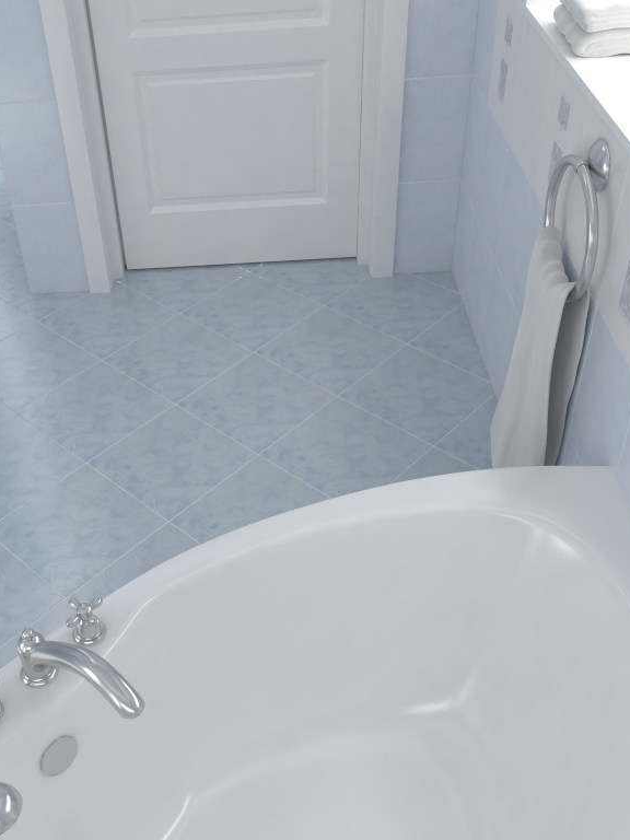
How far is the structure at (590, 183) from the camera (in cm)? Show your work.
Edge pixels: (597, 138), (572, 301)
True size ≈ 32.8 cm
Apparent size = √((597 - 572)² + (301 - 138)²) = 165 px
Focal length ≈ 970 px
Depth = focal length × true size / apparent size = 970 × 32.8 / 165 = 192.8 cm
